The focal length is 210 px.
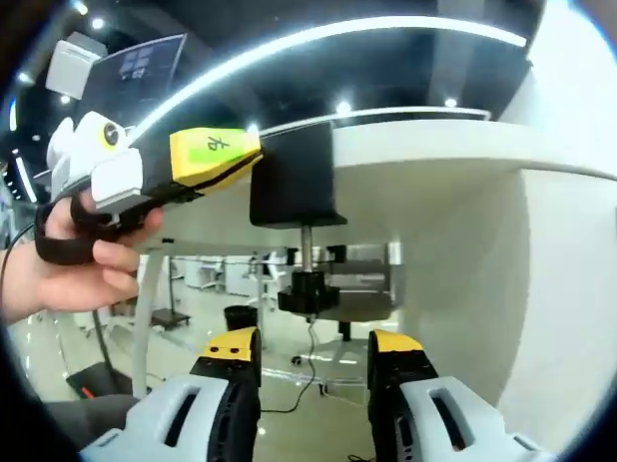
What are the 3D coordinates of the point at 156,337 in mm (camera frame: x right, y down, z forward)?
(-1174, 813, 1143)

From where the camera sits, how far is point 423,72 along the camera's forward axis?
190.1cm

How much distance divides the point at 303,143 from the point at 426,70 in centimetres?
313.4

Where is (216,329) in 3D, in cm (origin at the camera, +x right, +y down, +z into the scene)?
(-79.5, 84.1, 153.7)

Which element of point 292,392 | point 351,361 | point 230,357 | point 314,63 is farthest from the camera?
point 314,63

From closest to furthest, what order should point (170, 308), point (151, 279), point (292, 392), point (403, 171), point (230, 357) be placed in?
point (230, 357) < point (403, 171) < point (151, 279) < point (292, 392) < point (170, 308)

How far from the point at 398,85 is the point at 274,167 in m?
3.22

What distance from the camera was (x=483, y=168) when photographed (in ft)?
0.27

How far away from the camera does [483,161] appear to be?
0.08m

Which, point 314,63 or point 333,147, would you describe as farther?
point 314,63

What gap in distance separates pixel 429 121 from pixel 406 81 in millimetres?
3168

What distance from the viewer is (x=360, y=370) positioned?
912 millimetres

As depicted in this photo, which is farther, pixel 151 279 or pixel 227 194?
pixel 151 279

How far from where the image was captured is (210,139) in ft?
0.29

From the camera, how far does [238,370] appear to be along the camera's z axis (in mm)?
65

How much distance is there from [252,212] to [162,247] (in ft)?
1.98

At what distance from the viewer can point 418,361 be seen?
0.214 feet

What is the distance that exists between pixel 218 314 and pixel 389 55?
358.7cm

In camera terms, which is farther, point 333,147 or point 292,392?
point 292,392

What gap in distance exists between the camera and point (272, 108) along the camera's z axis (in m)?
2.90

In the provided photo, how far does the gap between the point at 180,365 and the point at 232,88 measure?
10.520ft

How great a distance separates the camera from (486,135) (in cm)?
7.3

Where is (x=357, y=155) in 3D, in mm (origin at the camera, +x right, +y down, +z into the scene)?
(24, -38, 98)
